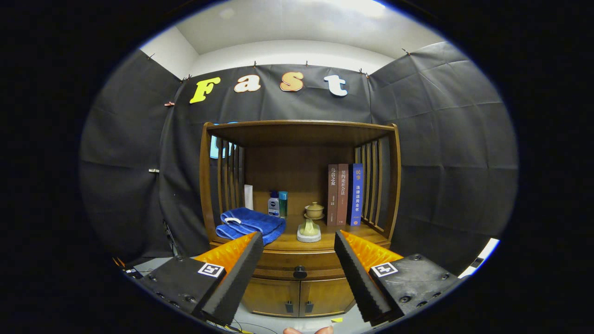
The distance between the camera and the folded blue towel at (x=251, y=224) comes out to 0.408 meters.
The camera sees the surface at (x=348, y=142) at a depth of 0.588 meters.
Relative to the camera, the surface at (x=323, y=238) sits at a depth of 0.435 meters.
